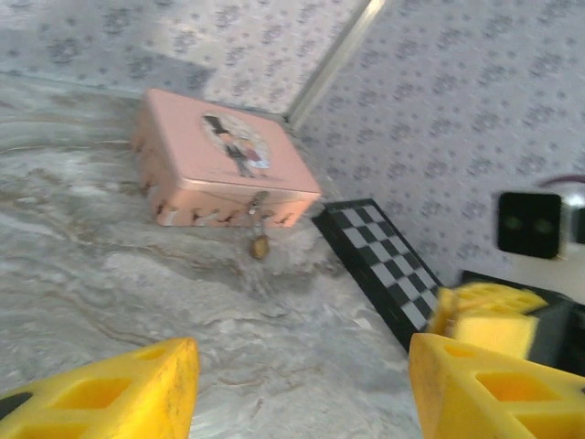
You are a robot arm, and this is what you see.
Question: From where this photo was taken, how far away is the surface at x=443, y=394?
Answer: 7.2 cm

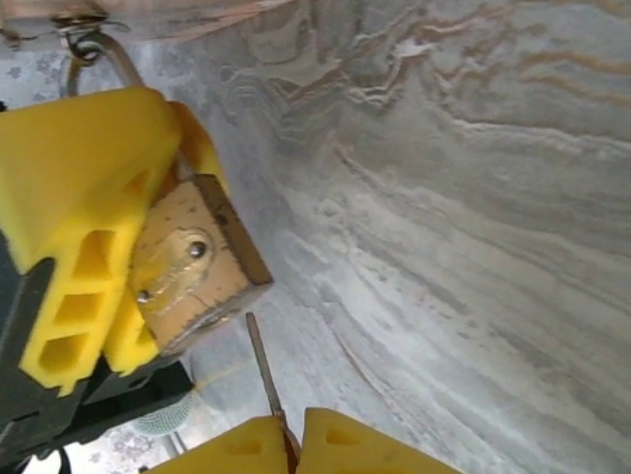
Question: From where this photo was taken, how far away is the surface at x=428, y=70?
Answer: 10.4 cm

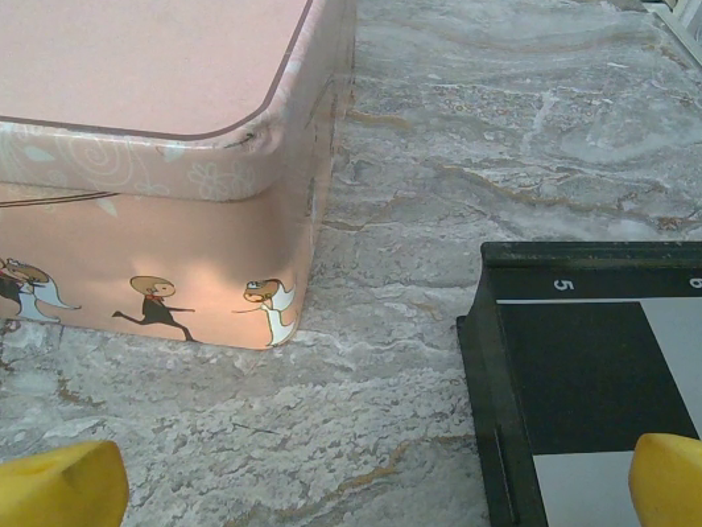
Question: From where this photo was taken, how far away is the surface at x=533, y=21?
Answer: 31.3 cm

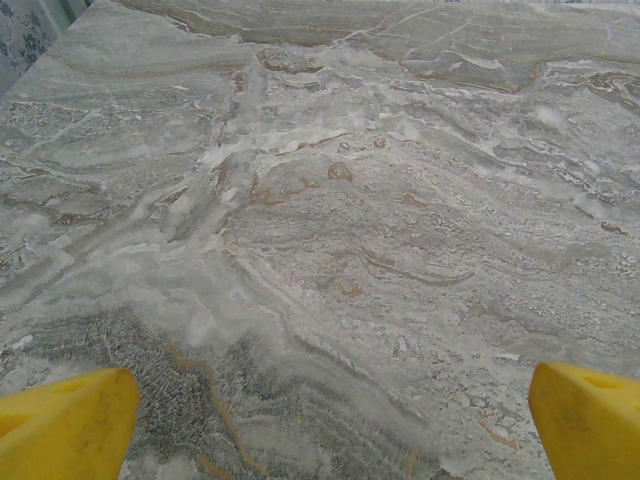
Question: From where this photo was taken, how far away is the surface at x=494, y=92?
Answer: 26.2 cm

